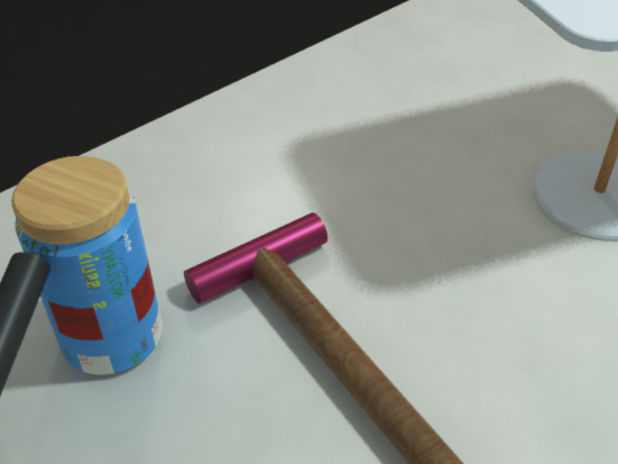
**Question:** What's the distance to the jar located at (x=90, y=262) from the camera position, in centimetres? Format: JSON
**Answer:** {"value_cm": 42.9}

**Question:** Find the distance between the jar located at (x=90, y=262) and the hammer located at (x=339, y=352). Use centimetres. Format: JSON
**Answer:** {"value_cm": 16.7}

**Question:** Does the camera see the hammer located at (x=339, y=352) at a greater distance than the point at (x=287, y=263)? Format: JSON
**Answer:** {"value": false}

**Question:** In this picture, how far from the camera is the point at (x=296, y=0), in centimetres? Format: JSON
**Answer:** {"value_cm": 223.1}

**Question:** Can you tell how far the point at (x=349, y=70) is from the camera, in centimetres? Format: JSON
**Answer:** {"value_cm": 77.7}

